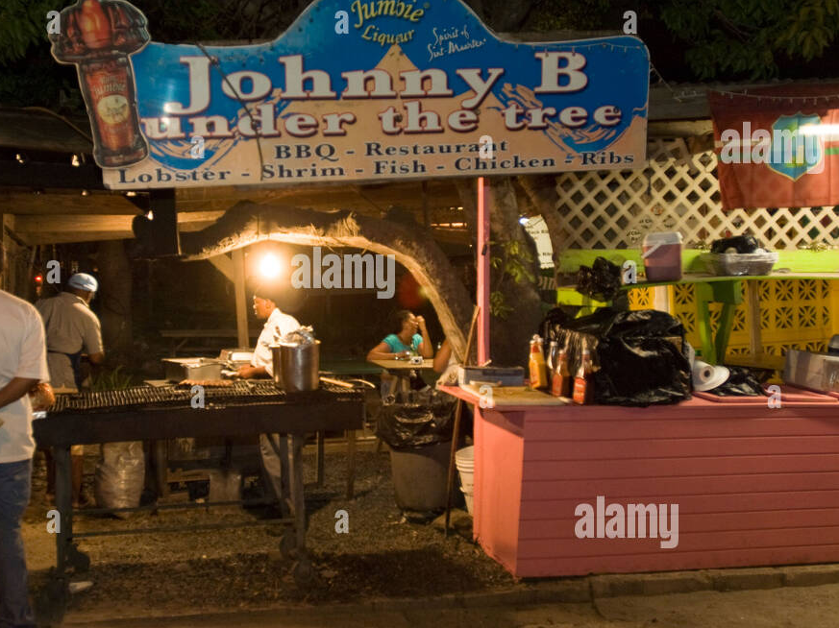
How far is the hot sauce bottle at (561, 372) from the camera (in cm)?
614.1
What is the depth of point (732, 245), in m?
6.391
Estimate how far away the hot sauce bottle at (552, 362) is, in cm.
636.3
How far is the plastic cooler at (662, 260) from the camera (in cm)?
650.8
